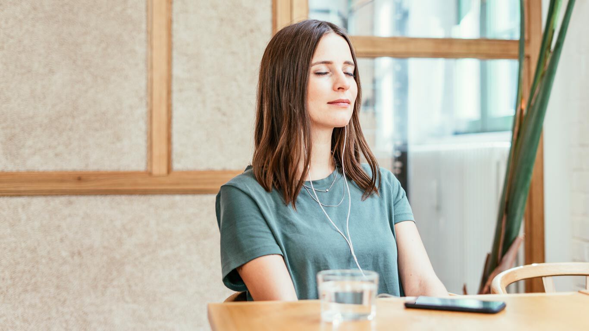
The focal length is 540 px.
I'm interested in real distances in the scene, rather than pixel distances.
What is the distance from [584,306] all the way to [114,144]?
1875mm

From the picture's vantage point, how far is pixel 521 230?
2730 mm

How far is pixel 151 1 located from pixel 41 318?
54.7 inches

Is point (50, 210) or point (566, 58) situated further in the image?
point (566, 58)

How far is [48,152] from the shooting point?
7.34 ft

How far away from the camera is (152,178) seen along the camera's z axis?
2311 mm

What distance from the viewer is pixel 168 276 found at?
232 centimetres

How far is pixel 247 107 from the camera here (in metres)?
2.41

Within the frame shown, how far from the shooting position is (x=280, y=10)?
244cm

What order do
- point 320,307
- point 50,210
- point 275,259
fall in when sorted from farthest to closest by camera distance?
point 50,210 > point 275,259 > point 320,307

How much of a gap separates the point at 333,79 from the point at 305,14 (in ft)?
3.79

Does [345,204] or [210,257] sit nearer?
[345,204]

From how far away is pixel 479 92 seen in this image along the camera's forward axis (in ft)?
8.98

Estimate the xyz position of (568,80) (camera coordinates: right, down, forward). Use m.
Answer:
(1.33, -0.41, 2.65)

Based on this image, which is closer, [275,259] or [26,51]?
[275,259]

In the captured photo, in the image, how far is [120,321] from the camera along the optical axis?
7.47 ft

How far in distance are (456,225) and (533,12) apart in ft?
3.67

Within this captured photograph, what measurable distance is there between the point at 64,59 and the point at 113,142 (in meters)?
0.40

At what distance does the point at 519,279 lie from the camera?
1352mm

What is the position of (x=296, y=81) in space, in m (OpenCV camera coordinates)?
(0.00, -0.21, 1.39)

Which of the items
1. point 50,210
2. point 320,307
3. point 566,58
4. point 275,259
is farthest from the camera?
point 566,58

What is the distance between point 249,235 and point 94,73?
139 centimetres

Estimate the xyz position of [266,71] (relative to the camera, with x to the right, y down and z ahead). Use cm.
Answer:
(-7, -25, 145)
